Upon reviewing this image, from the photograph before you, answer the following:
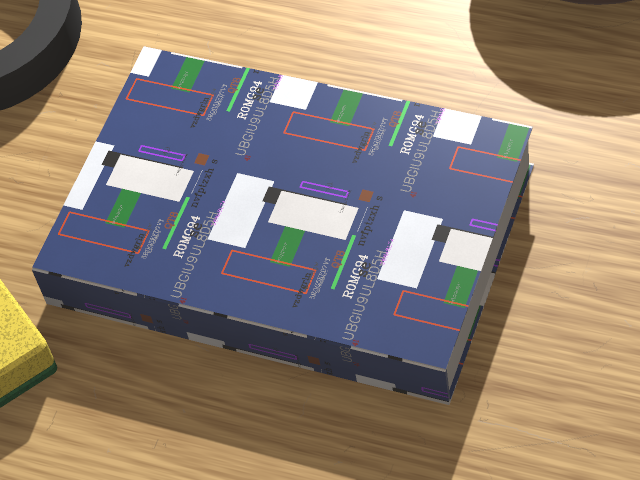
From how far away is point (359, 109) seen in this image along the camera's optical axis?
906 millimetres

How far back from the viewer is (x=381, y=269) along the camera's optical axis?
853mm

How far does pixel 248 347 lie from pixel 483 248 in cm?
11.6

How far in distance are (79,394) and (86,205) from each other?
0.090 meters

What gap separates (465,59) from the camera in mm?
955

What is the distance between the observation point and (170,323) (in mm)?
873

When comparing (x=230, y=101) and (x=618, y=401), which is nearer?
(x=618, y=401)

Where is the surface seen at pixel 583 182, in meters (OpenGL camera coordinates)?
(0.126, 0.027, -0.904)

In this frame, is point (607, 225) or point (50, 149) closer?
point (607, 225)

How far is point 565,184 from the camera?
905 mm

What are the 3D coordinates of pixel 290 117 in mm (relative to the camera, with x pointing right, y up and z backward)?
(-14, 59, -908)

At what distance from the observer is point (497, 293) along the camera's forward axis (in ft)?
2.871

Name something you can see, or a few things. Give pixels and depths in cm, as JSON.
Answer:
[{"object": "book", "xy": [290, 221], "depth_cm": 87.4}]

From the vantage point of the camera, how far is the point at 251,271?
0.861m

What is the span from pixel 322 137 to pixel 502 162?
8.7 centimetres

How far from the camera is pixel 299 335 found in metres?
0.840

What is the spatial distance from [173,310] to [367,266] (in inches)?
3.57

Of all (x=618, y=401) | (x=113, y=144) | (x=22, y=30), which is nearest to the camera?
(x=618, y=401)
